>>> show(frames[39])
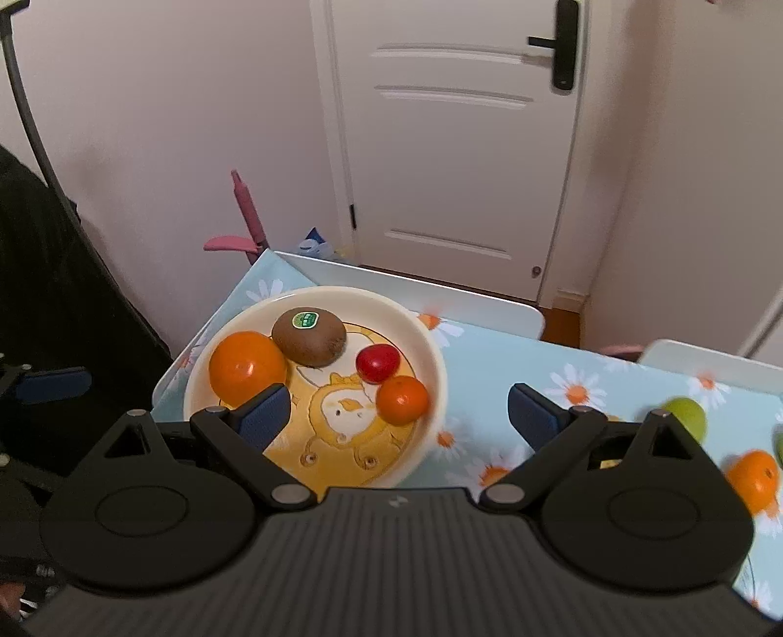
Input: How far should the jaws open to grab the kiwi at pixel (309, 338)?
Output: 6.3 cm
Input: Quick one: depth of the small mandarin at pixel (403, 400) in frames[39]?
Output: 23.9 cm
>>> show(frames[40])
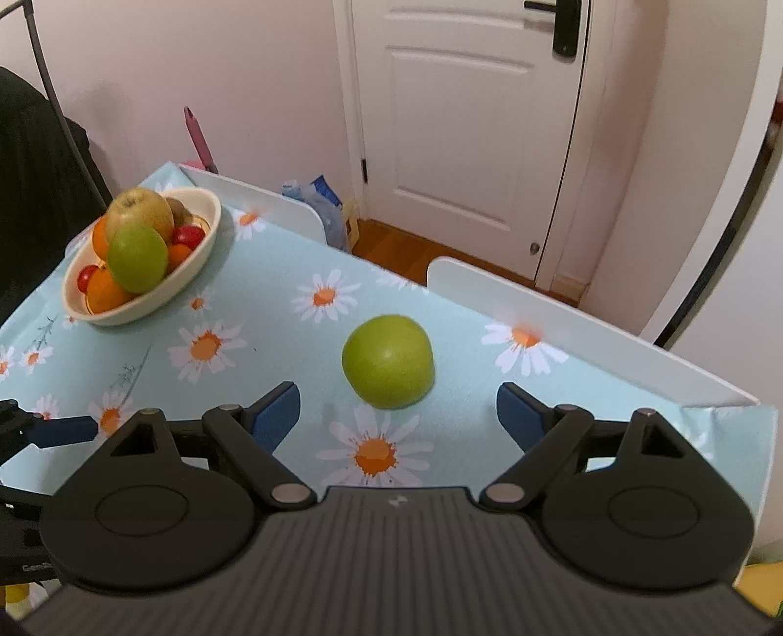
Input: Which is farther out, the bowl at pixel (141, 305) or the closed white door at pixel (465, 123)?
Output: the closed white door
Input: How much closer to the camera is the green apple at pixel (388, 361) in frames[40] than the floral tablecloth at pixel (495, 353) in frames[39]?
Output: 11.4 cm
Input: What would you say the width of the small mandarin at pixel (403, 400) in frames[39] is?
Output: 3.7 cm
